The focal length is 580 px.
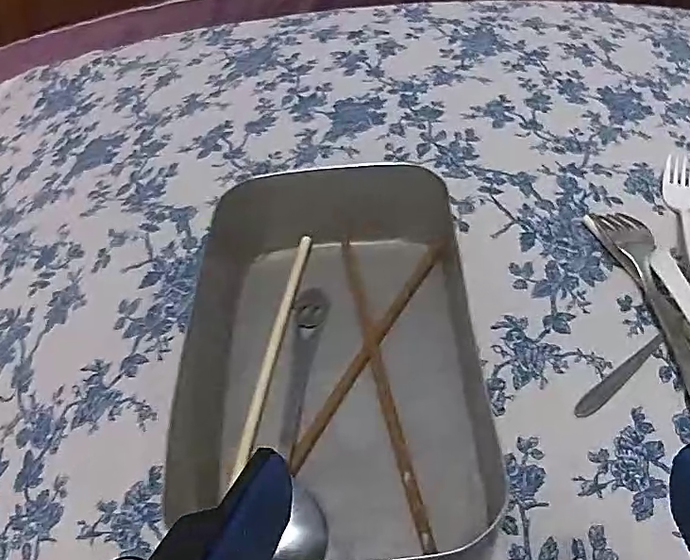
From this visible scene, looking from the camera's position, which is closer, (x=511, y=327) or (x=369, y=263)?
(x=511, y=327)

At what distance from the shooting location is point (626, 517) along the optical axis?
0.692 feet

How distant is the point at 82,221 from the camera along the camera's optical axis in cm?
40.1

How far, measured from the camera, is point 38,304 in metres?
0.351

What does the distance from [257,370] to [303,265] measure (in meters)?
0.069

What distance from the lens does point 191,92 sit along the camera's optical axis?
531 mm

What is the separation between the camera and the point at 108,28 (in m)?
1.090

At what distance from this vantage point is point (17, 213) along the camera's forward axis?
1.417 ft

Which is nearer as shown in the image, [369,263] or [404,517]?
[404,517]

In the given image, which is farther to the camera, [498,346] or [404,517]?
[498,346]

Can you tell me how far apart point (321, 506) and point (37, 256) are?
0.287 meters

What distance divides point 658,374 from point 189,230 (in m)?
0.299

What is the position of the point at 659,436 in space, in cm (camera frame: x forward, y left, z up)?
(23.4, -14.4, -7.4)

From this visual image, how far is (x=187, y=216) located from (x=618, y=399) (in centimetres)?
29.4

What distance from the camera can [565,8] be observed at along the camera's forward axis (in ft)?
2.037

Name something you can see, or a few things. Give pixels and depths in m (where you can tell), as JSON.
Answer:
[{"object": "steel spoon", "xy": [302, 509]}, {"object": "metal tray", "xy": [333, 415], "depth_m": 0.268}, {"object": "blue-flowered cloth", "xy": [579, 85], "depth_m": 0.474}, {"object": "pale chopstick", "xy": [274, 348], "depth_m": 0.291}]

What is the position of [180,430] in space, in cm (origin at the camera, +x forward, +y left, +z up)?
(21.9, 6.7, -5.8)

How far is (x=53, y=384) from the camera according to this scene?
0.303 meters
